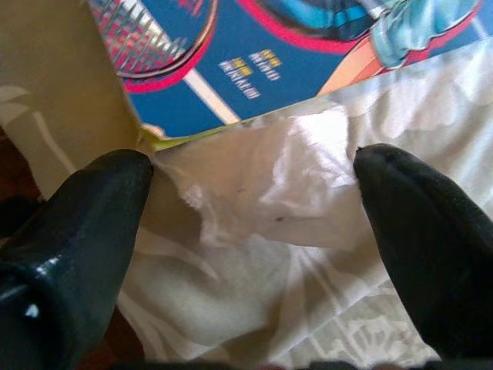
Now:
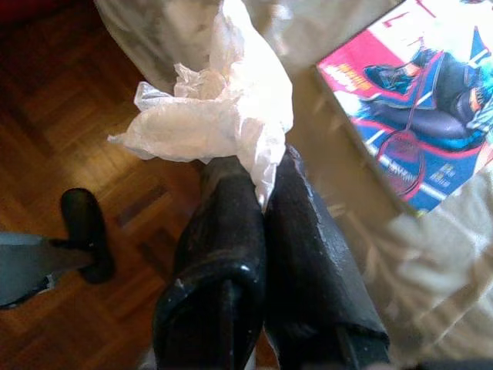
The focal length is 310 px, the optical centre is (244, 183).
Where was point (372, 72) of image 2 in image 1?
out of view
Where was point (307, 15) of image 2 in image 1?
out of view
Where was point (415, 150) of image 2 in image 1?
out of view
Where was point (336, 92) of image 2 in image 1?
out of view
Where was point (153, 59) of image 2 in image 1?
out of view
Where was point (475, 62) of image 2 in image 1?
out of view
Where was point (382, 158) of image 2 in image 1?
out of view
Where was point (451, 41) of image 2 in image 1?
out of view
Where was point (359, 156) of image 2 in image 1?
out of view
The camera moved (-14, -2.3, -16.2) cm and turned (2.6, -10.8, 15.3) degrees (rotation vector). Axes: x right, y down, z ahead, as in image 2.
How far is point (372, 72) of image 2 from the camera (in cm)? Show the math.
In image 1: out of view, so can't triangulate
Depth by eye: about 23.2 cm
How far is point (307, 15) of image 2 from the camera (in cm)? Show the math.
In image 1: out of view, so can't triangulate
Depth by eye: about 23.7 cm
